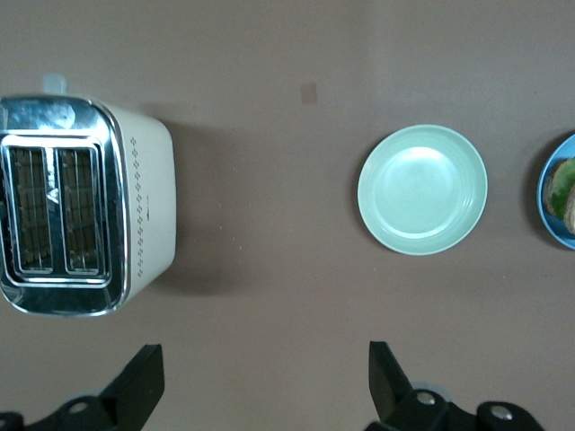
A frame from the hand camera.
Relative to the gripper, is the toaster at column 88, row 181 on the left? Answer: yes
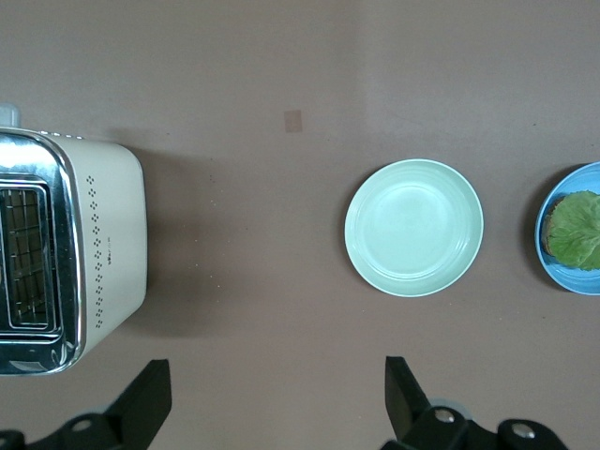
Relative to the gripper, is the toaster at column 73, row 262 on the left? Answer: yes
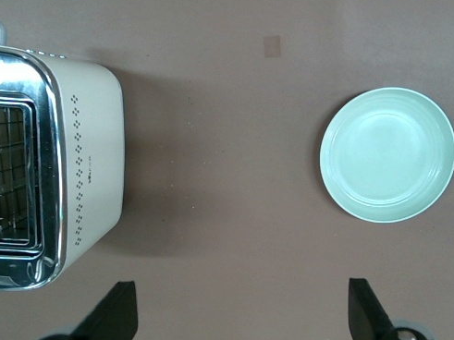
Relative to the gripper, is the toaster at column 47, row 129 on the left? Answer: yes
